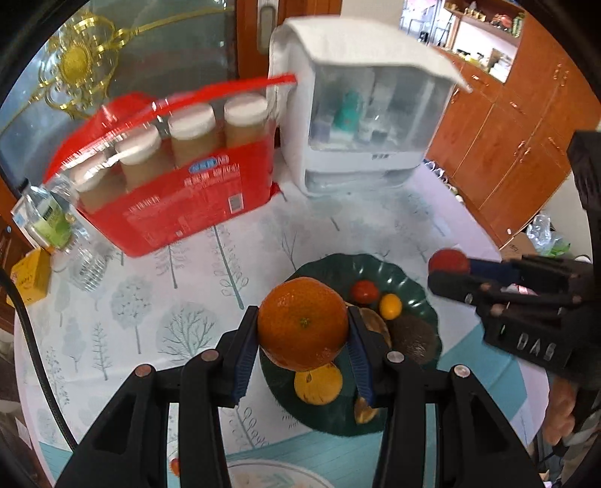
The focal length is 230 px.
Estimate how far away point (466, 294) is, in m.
0.11
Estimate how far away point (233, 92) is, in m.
0.20
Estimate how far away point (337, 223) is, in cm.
37.6
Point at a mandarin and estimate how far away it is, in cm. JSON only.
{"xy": [301, 321], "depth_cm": 9.5}
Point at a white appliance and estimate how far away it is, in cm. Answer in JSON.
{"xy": [360, 119], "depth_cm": 29.1}
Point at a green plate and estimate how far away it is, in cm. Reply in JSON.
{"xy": [339, 271], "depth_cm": 31.2}
